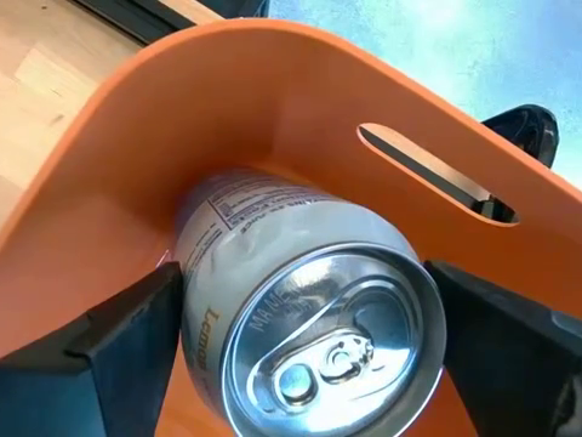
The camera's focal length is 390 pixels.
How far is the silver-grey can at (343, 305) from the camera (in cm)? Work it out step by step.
True span ≈ 6.0 cm
Edges: (183, 305), (441, 305)
Span in the image = 441 - 183 = 258 px
Depth = focal length * true span / span in the image = 390 * 6.0 / 258 = 9.1 cm
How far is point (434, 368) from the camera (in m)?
0.09
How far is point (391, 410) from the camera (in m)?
0.10
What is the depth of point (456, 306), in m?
0.09
